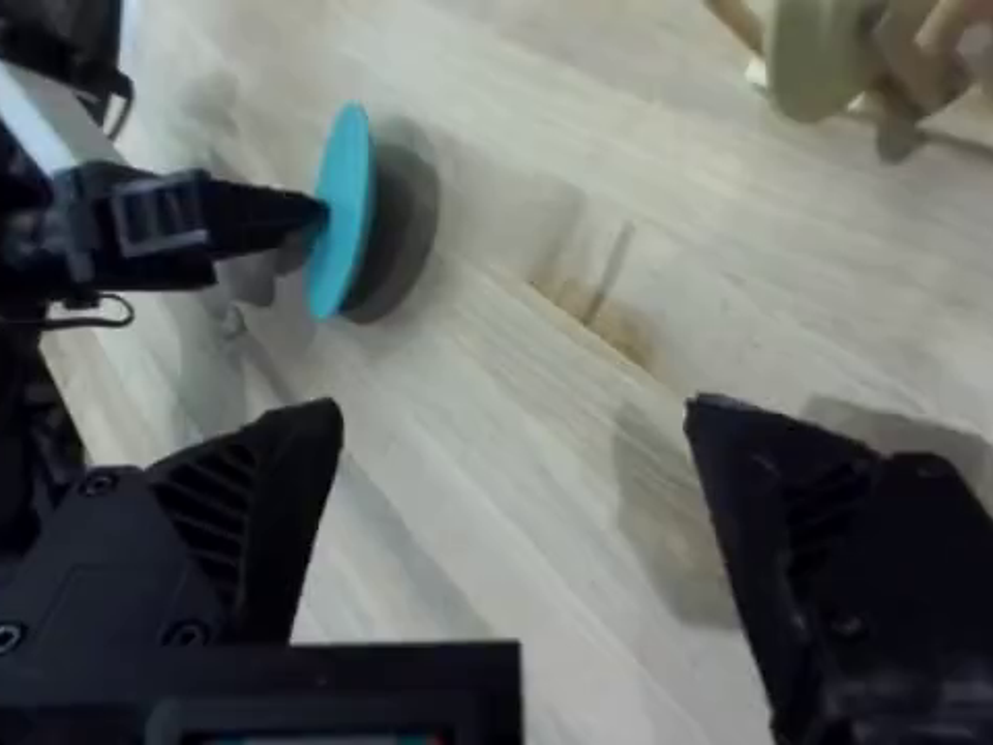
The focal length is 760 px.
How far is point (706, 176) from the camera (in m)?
0.282
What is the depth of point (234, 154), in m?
0.527
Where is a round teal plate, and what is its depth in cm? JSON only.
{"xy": [346, 183], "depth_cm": 40.2}
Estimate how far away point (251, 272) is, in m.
0.499
